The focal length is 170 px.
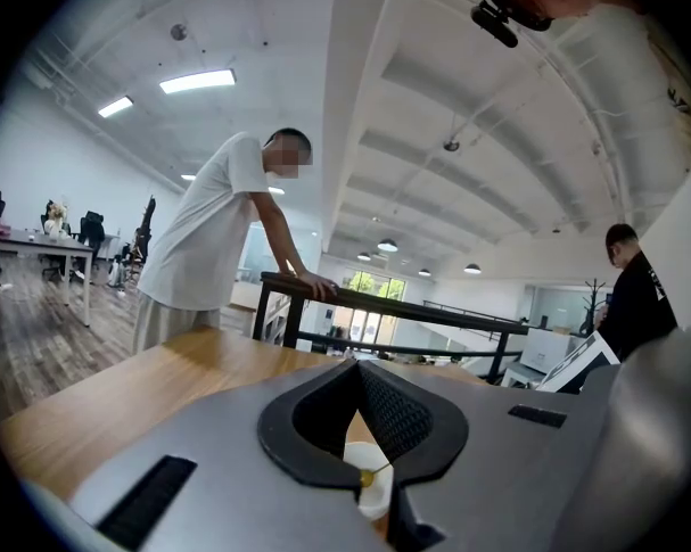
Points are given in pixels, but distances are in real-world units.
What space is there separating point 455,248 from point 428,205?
2024 millimetres

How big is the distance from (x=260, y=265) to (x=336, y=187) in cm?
330.9

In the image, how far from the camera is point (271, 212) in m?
0.574

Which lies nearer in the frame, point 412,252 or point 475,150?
point 475,150

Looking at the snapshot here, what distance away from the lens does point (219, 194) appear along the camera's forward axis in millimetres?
450

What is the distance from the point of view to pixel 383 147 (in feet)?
8.345

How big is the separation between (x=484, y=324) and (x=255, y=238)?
4924 millimetres

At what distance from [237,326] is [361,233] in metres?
5.491

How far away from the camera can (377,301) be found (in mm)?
709

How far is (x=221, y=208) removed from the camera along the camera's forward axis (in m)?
0.463

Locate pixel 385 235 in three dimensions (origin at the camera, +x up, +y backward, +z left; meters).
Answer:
(1.397, -5.651, -1.349)

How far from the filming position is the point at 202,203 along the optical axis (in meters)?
0.423

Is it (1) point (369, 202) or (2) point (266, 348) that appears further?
(1) point (369, 202)

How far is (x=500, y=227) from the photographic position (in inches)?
141.53

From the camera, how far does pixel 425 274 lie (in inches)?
232.37

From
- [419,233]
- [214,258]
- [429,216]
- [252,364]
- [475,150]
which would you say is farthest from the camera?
[419,233]

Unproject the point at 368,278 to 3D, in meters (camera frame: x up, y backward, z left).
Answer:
(-0.081, -6.067, -0.810)

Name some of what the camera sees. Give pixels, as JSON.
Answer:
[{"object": "cup", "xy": [373, 462]}]
